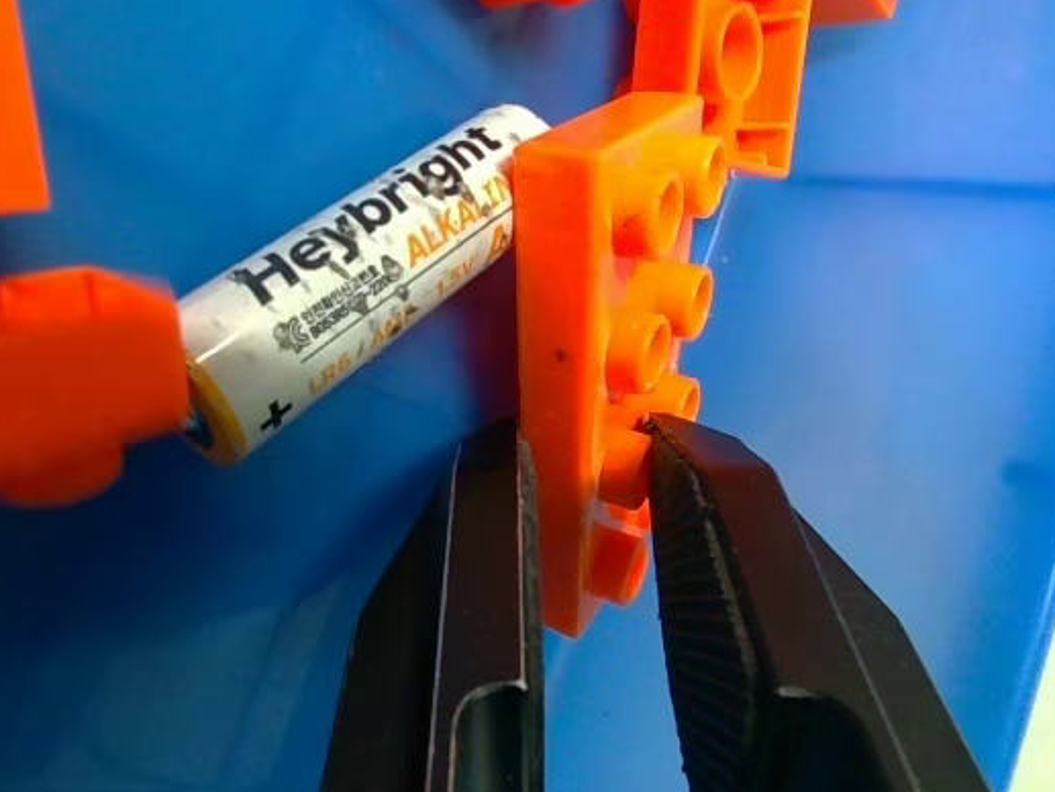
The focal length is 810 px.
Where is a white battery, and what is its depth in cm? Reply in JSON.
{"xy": [280, 327], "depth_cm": 7.0}
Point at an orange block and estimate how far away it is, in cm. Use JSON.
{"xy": [611, 188], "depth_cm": 8.1}
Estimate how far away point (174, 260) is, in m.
0.073
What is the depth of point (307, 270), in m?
0.072
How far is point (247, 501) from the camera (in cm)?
8.3
